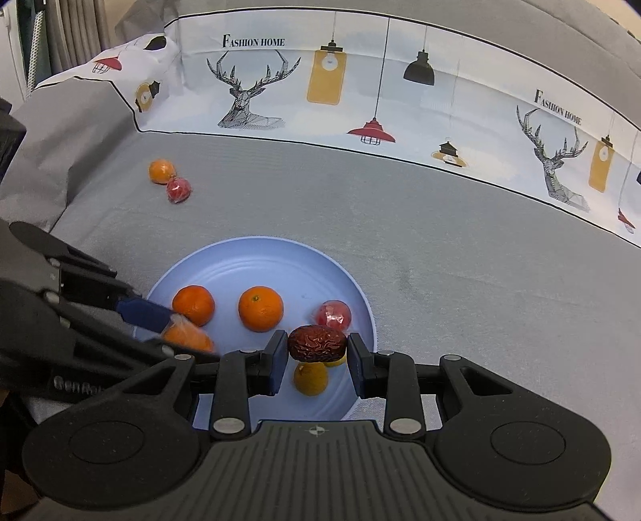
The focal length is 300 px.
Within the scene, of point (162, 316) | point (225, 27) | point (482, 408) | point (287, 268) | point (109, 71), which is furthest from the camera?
point (225, 27)

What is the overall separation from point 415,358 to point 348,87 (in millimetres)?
472

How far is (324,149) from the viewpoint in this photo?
43.9 cm

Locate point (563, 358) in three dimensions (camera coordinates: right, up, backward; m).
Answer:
(0.266, -0.097, -0.234)

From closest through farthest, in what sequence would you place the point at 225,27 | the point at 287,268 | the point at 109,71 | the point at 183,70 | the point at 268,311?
the point at 268,311, the point at 287,268, the point at 109,71, the point at 225,27, the point at 183,70

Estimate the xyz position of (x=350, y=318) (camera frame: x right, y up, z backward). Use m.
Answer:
(0.026, -0.039, -0.238)

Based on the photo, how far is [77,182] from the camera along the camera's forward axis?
1.167ft

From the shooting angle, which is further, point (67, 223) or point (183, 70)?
point (183, 70)

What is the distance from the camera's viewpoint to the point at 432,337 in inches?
10.02

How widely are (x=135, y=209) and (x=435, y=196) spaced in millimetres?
407

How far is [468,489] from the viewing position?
3.7cm

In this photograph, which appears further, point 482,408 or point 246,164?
point 246,164

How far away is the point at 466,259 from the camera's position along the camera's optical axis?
0.314 metres

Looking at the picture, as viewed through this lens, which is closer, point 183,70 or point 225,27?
point 225,27

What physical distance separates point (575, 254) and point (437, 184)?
0.822 ft

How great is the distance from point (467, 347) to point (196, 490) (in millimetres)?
266

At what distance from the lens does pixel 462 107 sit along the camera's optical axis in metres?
0.445

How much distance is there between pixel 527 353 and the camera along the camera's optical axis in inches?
9.46

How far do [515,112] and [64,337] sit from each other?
2.183ft

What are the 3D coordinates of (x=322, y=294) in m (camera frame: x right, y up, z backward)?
(0.004, -0.023, -0.271)

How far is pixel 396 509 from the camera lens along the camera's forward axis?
0.035 metres

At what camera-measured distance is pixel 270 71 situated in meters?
0.485

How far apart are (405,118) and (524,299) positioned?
14.54 inches
